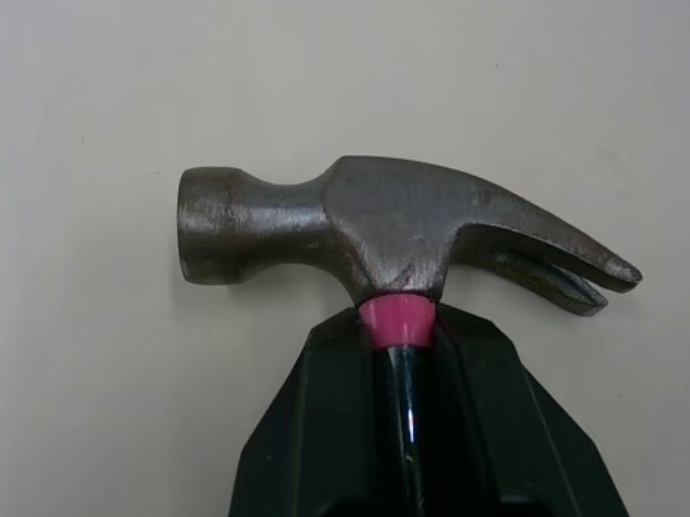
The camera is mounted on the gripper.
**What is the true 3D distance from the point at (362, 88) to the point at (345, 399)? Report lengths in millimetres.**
approximately 88 mm

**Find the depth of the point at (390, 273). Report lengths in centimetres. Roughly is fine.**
approximately 9 cm

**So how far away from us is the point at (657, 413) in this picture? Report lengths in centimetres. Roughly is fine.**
approximately 10 cm

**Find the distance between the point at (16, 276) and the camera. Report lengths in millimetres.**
approximately 115 mm

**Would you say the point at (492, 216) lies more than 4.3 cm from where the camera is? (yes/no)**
yes

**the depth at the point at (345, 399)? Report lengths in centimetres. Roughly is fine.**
approximately 7 cm

